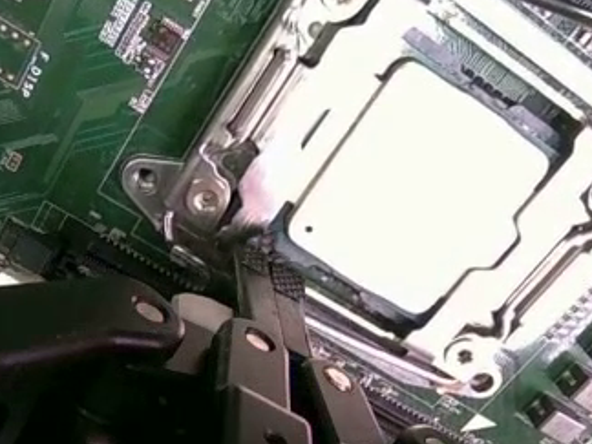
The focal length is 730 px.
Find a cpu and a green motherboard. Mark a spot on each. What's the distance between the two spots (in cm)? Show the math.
Cpu: at (413, 187), depth ≈ 14.4 cm
Green motherboard: at (75, 8), depth ≈ 13.6 cm
Difference in the image plane ≈ 7.4 cm
Depth difference = 14.4 − 13.6 = 0.8 cm
Total distance = √(difference in the image plane² + depth difference²) = √(7.4² + 0.8²) = 7.4 cm
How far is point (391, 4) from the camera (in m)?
0.129
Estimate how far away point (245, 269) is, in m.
0.145
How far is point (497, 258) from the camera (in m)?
0.153
